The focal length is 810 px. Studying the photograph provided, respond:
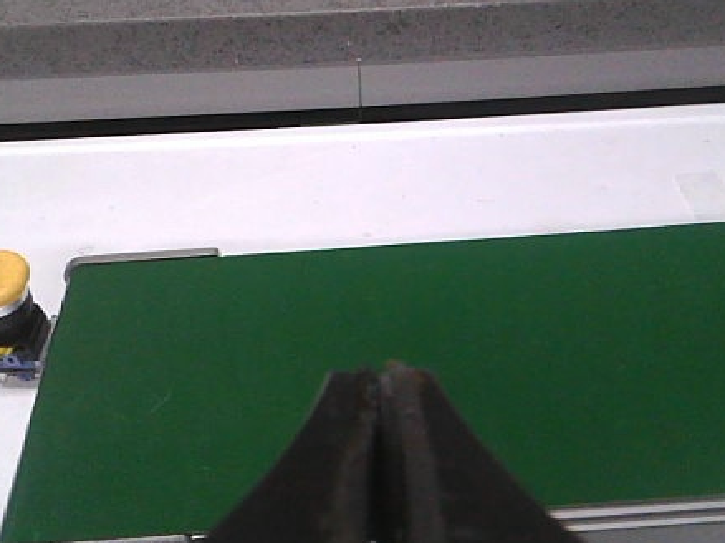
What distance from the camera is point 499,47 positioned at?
553 millimetres

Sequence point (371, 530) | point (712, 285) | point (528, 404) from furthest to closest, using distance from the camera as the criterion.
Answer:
point (712, 285) > point (528, 404) > point (371, 530)

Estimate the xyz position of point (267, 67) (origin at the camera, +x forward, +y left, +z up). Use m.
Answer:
(0.560, 0.066, 0.142)

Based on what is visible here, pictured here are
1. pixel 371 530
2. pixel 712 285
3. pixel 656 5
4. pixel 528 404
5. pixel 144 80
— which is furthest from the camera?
pixel 144 80

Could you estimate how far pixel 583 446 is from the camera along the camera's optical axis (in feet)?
1.12

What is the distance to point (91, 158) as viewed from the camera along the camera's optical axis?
0.59m

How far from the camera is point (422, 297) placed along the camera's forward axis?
1.310 feet

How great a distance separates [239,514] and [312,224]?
457mm

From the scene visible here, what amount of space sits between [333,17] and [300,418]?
288 mm

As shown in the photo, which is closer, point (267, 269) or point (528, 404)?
point (528, 404)

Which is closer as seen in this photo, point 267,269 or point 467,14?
point 267,269

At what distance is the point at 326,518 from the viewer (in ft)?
0.26

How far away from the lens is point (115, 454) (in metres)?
0.35

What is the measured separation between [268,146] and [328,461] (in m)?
0.51

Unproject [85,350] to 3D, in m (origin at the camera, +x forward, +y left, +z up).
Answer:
(0.388, 0.130, -0.037)

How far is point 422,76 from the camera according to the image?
576 millimetres

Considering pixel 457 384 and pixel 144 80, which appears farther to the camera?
pixel 144 80

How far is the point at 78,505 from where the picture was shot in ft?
1.10

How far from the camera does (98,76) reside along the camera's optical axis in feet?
1.85

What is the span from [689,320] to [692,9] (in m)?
0.26

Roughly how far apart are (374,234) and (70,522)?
0.26 meters

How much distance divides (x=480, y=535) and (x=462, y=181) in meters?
0.49

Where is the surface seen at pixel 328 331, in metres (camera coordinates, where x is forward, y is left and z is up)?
(0.388, 0.016, -0.029)
